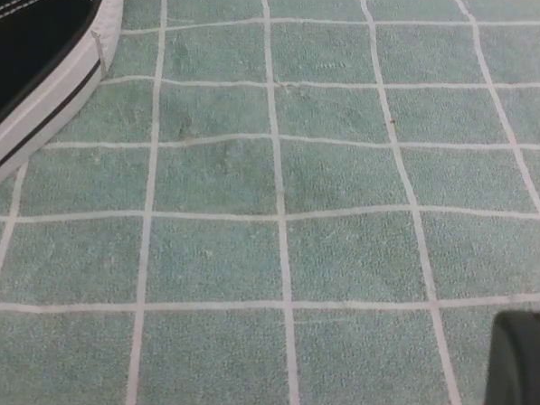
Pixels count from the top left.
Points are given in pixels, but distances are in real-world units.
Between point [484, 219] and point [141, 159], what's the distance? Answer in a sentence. The 3D distance between point [484, 219] and point [141, 159] comes to 13.3 cm.
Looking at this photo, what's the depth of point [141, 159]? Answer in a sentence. The z-distance from the camera to point [141, 159] is 32.2 cm.
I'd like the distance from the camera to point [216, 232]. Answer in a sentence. Point [216, 232] is at a depth of 29.3 cm.
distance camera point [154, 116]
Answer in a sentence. Point [154, 116] appears at a camera distance of 34.0 cm.
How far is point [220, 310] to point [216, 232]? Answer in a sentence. The real-world distance between point [220, 310] and point [216, 232] is approximately 3.5 cm.
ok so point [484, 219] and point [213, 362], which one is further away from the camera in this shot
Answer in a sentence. Of point [484, 219] and point [213, 362], the more remote from the camera is point [484, 219].
